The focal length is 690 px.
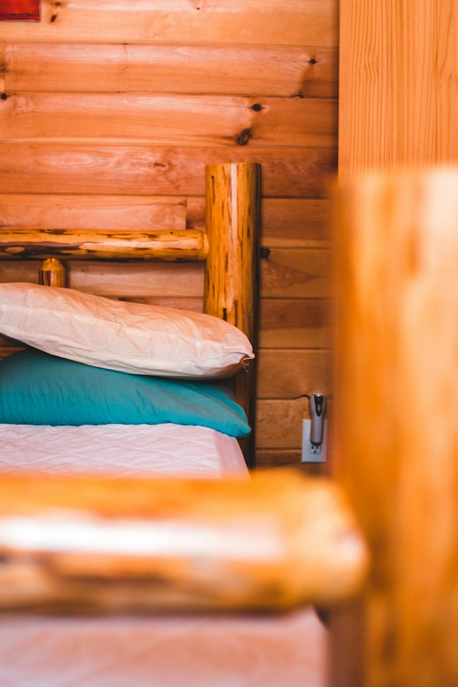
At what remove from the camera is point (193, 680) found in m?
0.65

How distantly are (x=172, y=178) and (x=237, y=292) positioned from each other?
424 millimetres

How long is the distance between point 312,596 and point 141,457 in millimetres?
835

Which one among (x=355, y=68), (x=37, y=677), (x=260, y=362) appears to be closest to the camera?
(x=37, y=677)

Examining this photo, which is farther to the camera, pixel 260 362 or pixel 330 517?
pixel 260 362

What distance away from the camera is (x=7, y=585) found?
39cm

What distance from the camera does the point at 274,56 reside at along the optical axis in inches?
80.1

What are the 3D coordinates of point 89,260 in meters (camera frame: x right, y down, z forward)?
(-0.41, -0.25, 2.03)

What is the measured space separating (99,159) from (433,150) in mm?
972

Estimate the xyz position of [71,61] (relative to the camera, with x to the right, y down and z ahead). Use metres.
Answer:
(-0.47, -0.85, 2.01)

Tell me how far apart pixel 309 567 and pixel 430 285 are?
0.58ft

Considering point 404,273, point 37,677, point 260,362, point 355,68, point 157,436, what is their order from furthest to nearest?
point 260,362
point 355,68
point 157,436
point 37,677
point 404,273

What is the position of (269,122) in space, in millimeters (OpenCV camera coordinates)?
(124, -676, 2057)

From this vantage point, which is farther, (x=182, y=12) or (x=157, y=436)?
(x=182, y=12)

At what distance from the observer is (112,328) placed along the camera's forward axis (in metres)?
1.55

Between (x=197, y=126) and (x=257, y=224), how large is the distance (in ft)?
1.20

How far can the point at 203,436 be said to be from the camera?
1378 millimetres

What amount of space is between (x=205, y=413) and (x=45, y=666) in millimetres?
849

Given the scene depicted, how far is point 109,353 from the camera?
154 cm

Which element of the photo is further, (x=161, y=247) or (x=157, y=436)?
(x=161, y=247)

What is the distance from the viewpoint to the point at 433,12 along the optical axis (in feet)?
5.59

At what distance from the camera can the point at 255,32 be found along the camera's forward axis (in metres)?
2.02

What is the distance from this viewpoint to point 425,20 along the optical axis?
1.71 metres
